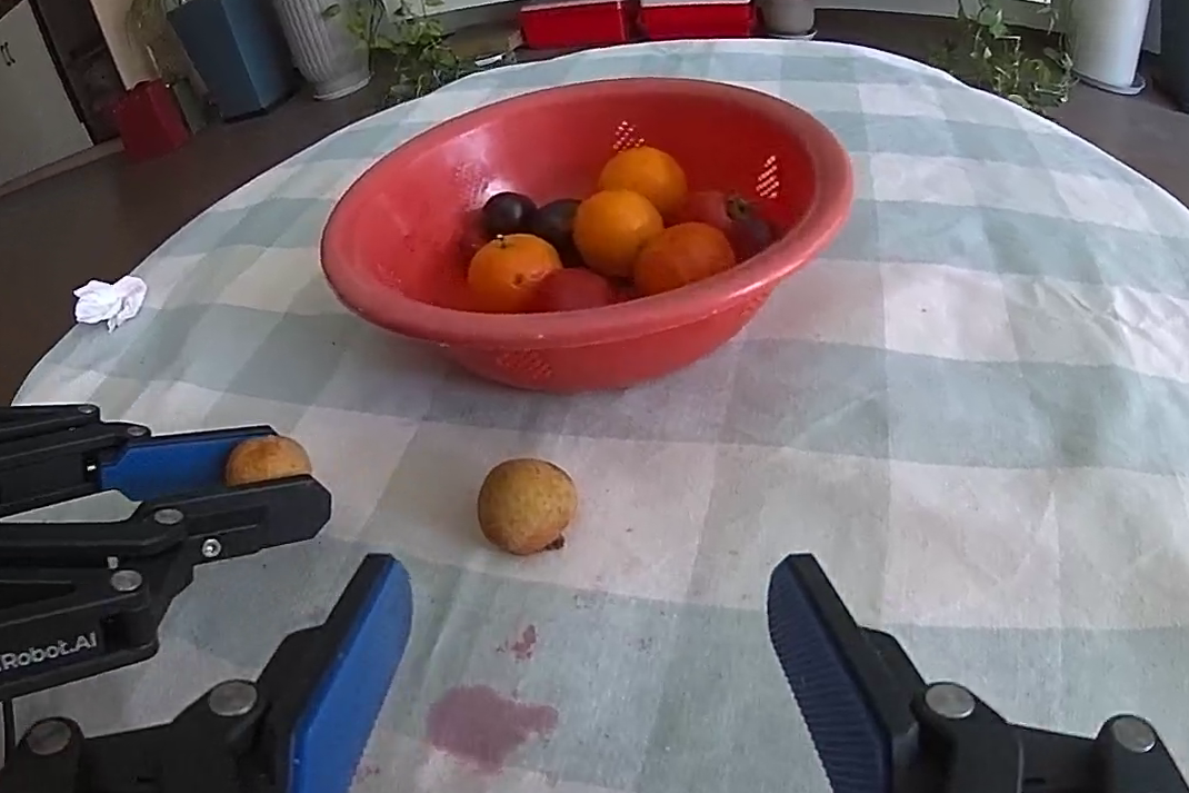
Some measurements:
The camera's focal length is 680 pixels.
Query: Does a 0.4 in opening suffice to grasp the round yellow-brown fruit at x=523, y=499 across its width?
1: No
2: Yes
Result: 1: No
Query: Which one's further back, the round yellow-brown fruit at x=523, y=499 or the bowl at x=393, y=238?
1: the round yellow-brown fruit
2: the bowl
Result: 2: the bowl
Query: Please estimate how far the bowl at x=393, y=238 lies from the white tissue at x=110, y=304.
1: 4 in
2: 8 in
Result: 2: 8 in
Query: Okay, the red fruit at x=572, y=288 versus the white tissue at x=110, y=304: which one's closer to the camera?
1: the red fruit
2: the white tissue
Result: 1: the red fruit
